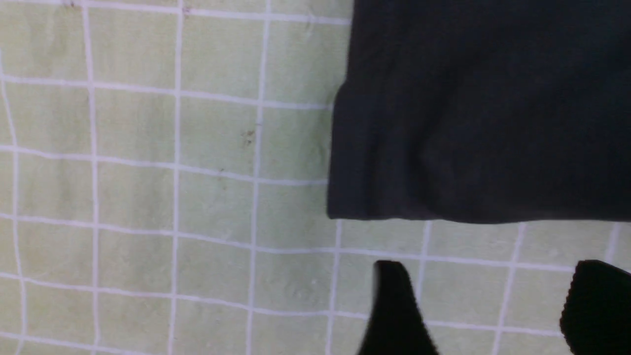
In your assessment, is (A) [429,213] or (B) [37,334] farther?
(B) [37,334]

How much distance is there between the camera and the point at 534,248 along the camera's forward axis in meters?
0.239

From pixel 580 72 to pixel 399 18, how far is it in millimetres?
84

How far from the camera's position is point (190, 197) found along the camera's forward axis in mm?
247

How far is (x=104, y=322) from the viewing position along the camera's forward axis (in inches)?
10.77

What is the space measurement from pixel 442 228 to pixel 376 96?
0.262 feet

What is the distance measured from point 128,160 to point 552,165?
0.215 meters

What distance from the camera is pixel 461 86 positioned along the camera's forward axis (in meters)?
0.215

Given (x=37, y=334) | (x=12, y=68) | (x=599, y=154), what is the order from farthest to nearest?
1. (x=37, y=334)
2. (x=12, y=68)
3. (x=599, y=154)

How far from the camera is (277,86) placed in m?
0.219

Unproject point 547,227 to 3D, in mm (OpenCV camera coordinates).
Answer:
(121, 23, 235)

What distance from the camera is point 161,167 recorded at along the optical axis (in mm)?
244

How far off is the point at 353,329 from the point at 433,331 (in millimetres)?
46

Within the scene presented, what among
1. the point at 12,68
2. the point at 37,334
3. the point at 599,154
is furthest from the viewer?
the point at 37,334

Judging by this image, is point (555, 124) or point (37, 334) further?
point (37, 334)

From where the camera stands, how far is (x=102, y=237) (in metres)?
0.259

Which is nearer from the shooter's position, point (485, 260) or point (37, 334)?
point (485, 260)

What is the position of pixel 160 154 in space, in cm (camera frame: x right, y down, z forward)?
(-8.5, -1.5, 24.2)

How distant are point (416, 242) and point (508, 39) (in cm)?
11.1

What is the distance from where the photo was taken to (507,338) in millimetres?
255

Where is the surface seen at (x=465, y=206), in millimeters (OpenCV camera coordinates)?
(78, 13, 233)

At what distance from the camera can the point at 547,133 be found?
0.207 metres

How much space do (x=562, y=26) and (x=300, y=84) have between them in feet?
0.397
